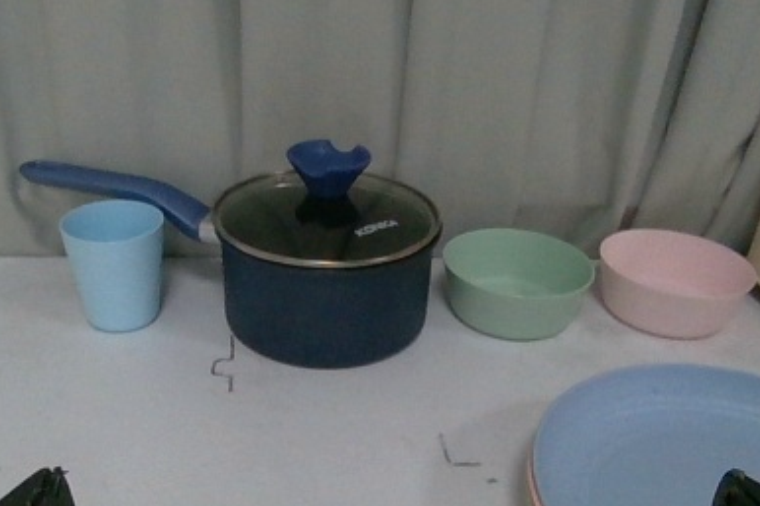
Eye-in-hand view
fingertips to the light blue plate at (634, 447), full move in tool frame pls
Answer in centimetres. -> 19.3 to the right, 24.2 down and 29.5 forward
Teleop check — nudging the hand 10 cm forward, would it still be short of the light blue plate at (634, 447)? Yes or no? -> Yes.
